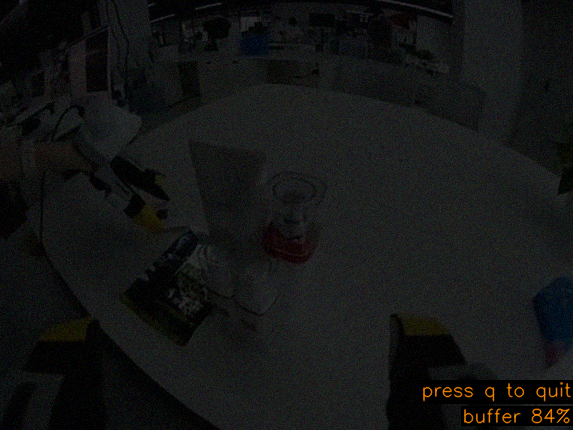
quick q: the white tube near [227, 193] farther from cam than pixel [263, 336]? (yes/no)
No.

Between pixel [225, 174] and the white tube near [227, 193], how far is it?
14 millimetres.

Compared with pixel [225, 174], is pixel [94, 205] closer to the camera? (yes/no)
No.

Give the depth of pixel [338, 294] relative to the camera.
284 millimetres.

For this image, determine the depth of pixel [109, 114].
225 millimetres.

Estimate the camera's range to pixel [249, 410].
180 millimetres.

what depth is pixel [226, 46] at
2366 millimetres.

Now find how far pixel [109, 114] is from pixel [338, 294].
344 millimetres.

